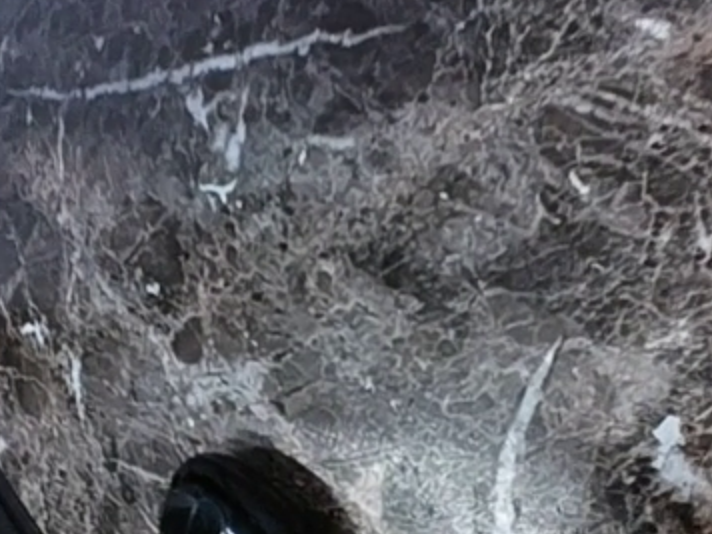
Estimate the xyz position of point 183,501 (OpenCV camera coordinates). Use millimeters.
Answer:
(-50, 66, 182)

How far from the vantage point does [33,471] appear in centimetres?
28.8

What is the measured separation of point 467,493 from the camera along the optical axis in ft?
0.502

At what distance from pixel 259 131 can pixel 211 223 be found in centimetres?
3.4

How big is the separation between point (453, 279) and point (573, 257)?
31 mm

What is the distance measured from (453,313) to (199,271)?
97mm

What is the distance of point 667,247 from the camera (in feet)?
0.434

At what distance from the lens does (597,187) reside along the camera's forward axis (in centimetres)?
14.3

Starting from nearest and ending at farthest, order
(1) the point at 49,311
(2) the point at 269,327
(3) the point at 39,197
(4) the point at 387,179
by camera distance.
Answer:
(4) the point at 387,179
(2) the point at 269,327
(1) the point at 49,311
(3) the point at 39,197

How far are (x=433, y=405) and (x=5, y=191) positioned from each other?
28.5cm

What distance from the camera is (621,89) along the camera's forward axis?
14.2cm

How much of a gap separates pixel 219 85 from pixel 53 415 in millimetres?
162

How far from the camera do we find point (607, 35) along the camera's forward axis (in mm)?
145

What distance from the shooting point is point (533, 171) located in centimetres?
15.4

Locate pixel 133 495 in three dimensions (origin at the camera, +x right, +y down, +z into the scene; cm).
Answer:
(-8.3, 8.3, 23.4)

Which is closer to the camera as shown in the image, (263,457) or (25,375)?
(263,457)

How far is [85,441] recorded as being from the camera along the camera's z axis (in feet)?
0.847

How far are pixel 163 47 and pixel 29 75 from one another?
0.446 feet

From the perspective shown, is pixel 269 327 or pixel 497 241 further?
pixel 269 327

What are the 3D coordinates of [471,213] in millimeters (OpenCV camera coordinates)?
(27, -13, 163)

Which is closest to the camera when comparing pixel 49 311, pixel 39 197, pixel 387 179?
pixel 387 179

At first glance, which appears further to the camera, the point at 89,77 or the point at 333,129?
the point at 89,77

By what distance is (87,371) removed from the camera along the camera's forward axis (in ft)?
0.860
